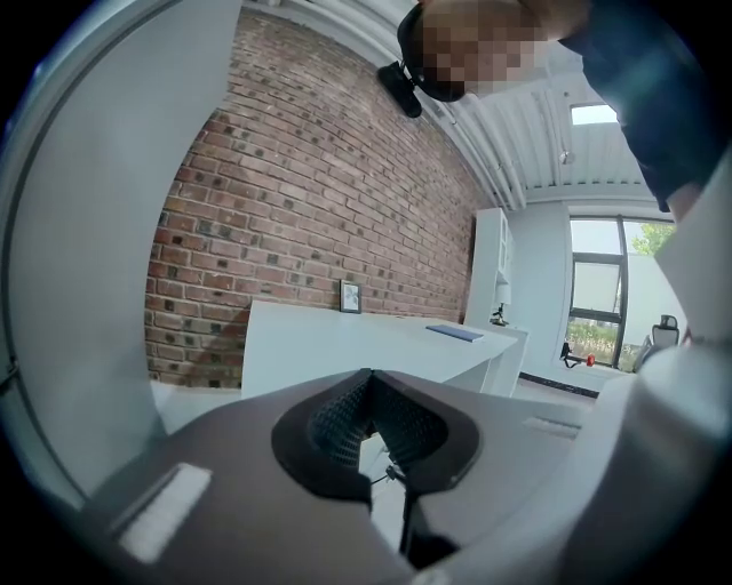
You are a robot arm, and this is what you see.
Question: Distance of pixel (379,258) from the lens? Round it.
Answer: ~91 cm.

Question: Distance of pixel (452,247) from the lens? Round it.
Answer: ~138 cm.

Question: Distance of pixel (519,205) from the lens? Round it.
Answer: ~193 cm.

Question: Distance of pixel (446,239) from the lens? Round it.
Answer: ~131 cm.

